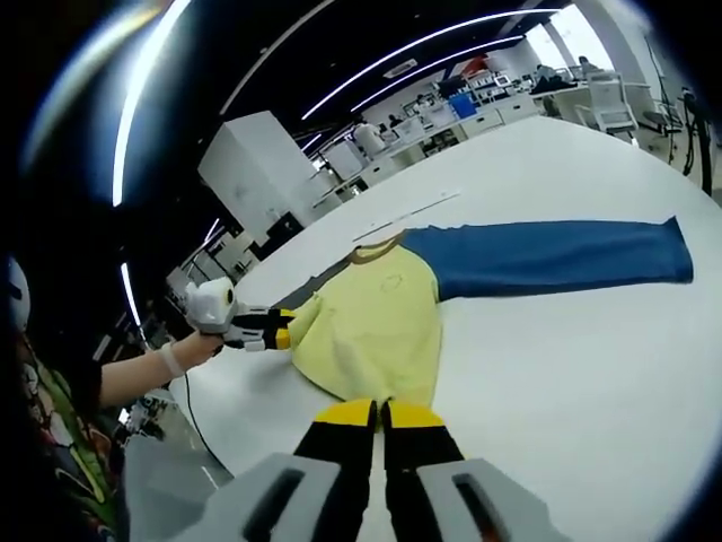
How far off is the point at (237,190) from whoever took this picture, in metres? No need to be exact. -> 2.59 metres
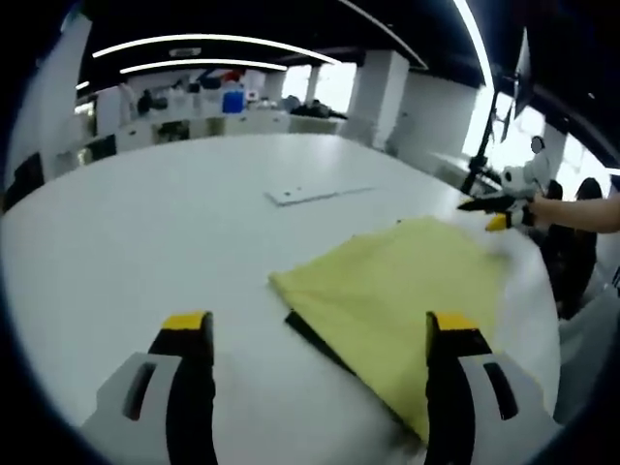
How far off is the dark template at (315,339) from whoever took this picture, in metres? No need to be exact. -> 0.15 metres
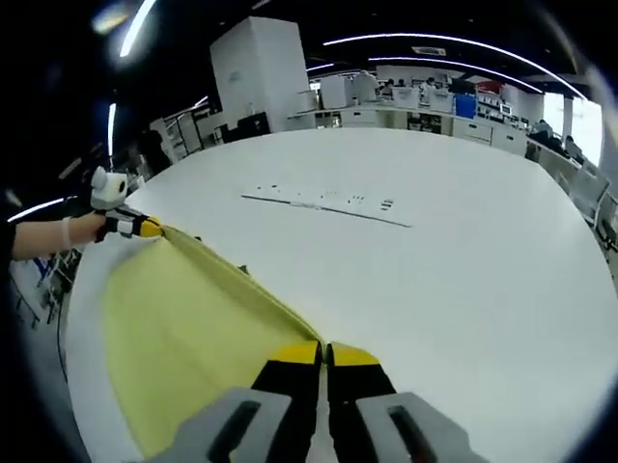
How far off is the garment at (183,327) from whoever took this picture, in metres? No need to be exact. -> 0.14 metres
